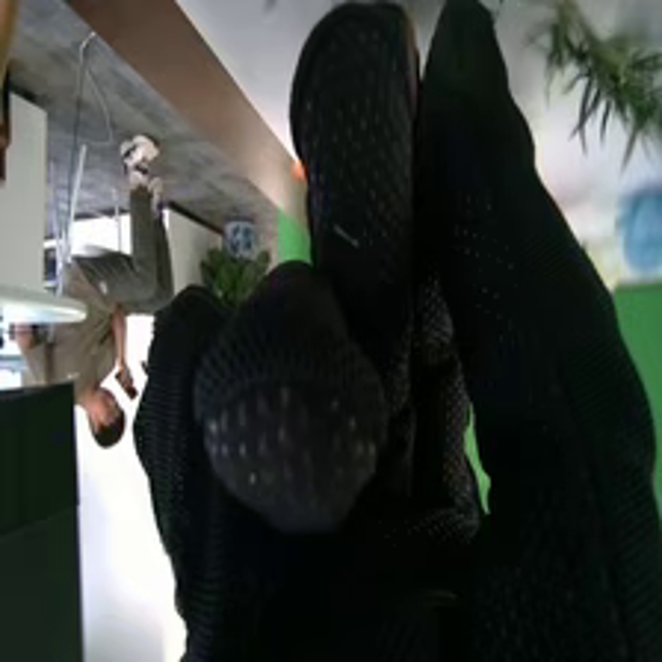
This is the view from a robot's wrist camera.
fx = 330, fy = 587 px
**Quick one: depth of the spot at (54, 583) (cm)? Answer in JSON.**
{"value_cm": 66.5}

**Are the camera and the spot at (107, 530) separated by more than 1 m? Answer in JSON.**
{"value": true}

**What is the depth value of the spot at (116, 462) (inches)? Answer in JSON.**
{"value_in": 107.2}

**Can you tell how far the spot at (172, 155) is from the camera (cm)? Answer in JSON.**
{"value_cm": 214.5}

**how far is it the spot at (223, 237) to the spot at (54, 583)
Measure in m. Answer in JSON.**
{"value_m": 2.592}

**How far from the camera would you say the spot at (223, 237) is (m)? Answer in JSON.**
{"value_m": 3.098}

